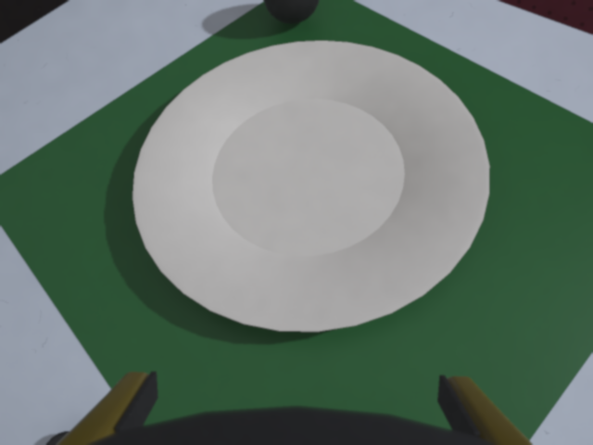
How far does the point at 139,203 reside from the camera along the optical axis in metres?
0.23

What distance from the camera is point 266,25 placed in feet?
1.07

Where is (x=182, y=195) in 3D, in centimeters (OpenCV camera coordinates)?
(-6.5, -1.6, 24.1)

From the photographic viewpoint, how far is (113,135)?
283 millimetres

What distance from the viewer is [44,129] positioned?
29.2 centimetres

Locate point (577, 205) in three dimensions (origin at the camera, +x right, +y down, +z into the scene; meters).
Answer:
(0.152, -0.009, 0.227)

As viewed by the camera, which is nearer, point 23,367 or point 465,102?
point 23,367

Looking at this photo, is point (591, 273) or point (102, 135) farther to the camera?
point (102, 135)

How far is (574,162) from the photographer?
240mm

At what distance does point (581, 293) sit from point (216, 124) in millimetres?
222

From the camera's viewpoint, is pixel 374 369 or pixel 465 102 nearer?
pixel 374 369

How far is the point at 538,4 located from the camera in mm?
586

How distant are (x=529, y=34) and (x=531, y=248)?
170 millimetres

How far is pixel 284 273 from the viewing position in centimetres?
21.3

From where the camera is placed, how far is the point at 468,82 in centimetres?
27.8

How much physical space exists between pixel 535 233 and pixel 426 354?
0.09 meters

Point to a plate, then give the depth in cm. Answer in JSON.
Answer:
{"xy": [311, 185], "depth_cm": 24.4}

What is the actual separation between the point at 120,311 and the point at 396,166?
171 millimetres
